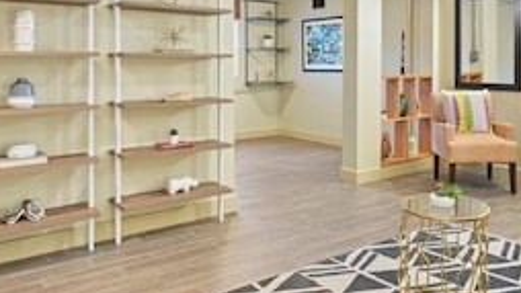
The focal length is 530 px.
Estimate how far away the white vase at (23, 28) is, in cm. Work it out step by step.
Opposite edges: (25, 9), (24, 52)
Actual size ≈ 27.0 cm
Apparent size = √((25 - 24)² + (52 - 9)²) = 43 px
Depth = focal length × actual size / apparent size = 530 × 27.0 / 43 = 332.8 cm
